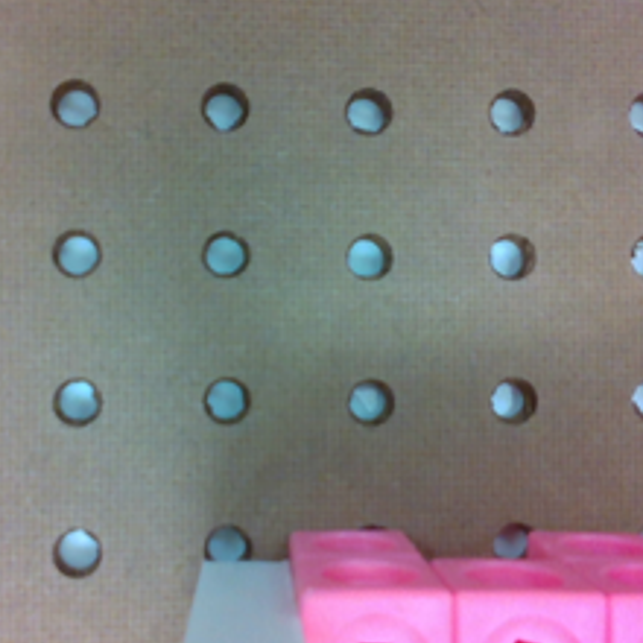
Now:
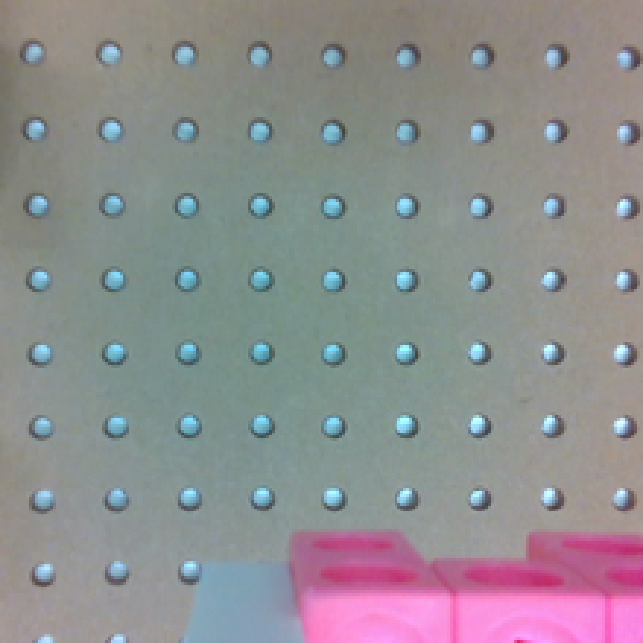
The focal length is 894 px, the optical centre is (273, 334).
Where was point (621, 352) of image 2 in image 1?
out of view
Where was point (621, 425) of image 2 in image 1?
out of view
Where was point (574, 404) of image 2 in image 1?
out of view
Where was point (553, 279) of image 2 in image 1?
out of view
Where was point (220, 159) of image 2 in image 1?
[143, 11]
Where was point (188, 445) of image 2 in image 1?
[76, 592]
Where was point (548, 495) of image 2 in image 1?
out of view
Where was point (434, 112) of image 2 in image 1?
out of view
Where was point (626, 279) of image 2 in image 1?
out of view
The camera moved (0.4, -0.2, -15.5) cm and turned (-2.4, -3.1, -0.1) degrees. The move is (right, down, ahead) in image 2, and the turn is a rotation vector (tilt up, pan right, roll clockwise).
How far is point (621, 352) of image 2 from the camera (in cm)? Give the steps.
Same point in image 1: out of view, so can't triangulate
Estimated depth ≈ 31.3 cm
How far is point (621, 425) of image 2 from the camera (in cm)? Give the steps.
Same point in image 1: out of view, so can't triangulate
Estimated depth ≈ 31.5 cm
